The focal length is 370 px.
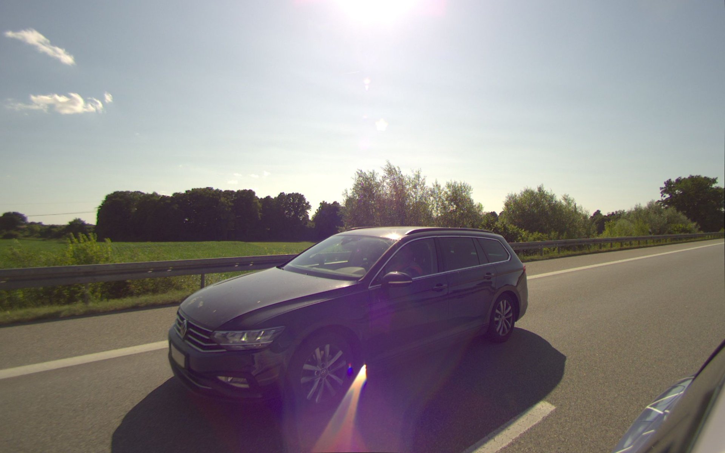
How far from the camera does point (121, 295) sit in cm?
942

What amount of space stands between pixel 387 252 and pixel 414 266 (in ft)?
1.91

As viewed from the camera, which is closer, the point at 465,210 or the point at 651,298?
the point at 651,298

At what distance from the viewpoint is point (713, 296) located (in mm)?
7807

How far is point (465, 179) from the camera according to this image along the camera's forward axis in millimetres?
25604

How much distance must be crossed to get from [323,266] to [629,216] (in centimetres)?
6310

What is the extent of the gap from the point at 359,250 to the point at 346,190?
14.5 metres

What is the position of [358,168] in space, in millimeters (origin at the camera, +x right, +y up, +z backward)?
(45, 2786, -20328)

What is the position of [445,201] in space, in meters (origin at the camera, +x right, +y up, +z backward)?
(5.75, 1.32, -24.55)

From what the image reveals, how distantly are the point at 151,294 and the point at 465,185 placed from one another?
2065cm

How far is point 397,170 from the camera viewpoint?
2061 centimetres

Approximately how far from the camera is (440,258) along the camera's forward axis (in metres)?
4.52

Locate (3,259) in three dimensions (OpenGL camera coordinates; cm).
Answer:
(-841, -85, -889)

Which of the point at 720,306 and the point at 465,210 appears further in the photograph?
the point at 465,210

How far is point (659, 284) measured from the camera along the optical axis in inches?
369

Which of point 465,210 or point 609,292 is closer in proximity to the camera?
point 609,292

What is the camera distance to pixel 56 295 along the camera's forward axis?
909cm

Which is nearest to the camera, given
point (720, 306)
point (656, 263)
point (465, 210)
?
point (720, 306)

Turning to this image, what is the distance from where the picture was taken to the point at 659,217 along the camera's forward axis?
48.4m

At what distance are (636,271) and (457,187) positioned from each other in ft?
40.7

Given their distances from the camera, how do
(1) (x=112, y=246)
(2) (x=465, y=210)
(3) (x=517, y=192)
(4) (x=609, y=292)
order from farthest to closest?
(3) (x=517, y=192)
(2) (x=465, y=210)
(1) (x=112, y=246)
(4) (x=609, y=292)

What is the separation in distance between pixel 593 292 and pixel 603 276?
11.2 feet

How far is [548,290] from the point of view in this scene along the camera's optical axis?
845 cm
